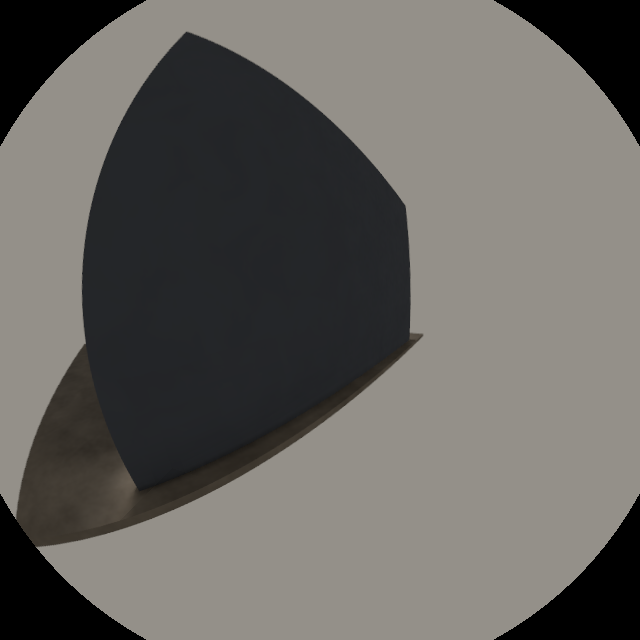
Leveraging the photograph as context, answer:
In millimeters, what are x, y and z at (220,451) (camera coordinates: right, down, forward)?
(-474, 627, 841)

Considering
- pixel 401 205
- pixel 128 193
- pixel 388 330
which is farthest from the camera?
pixel 401 205

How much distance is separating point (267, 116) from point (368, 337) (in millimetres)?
2007

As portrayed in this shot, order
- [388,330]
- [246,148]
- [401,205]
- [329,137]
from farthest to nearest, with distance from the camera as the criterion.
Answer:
[401,205], [388,330], [329,137], [246,148]

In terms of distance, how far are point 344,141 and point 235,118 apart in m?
1.279

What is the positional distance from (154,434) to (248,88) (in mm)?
1842

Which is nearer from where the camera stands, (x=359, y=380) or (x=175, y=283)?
(x=175, y=283)

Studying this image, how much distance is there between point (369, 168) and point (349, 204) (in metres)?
0.890

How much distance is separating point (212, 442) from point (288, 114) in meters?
1.989

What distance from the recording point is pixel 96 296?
1.446 ft

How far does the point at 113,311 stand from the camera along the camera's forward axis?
0.497m

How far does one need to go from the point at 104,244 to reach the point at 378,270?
7.406 ft

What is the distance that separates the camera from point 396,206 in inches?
112.48

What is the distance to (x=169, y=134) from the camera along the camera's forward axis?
0.516m

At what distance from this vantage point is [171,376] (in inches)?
26.83

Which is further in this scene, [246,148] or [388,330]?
[388,330]

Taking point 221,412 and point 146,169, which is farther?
point 221,412

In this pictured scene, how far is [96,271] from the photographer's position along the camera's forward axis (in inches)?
16.98

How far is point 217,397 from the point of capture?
84.9 cm

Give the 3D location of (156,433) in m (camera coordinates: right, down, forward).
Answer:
(-0.635, 0.441, 0.604)

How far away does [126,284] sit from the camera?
53.0cm

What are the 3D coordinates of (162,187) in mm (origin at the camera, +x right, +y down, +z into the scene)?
(-597, -502, 572)

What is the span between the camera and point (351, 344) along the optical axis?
181.3 cm
